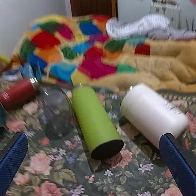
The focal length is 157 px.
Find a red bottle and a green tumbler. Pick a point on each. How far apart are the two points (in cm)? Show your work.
Red bottle: at (18, 94), depth ≈ 41.8 cm
Green tumbler: at (95, 120), depth ≈ 30.0 cm
Offset across the image ≈ 22.3 cm
Depth offset = 41.8 − 30.0 = 11.8 cm
Straight-line distance = √(offset across the image² + depth offset²) = √(22.3² + 11.8²) = 25.2 cm
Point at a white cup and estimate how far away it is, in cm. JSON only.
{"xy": [152, 113], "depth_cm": 27.1}
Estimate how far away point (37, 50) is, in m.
0.770
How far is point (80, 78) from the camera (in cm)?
63.8
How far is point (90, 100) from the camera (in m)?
0.341
